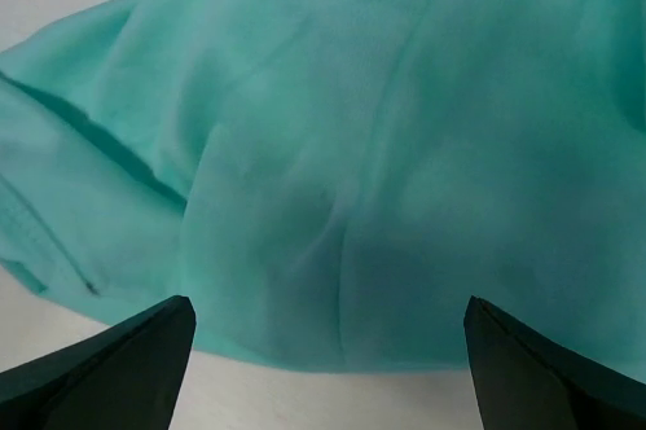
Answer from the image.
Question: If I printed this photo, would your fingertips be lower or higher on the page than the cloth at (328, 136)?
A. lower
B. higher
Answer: A. lower

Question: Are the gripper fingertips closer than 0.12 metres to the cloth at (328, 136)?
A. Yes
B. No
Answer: A. Yes

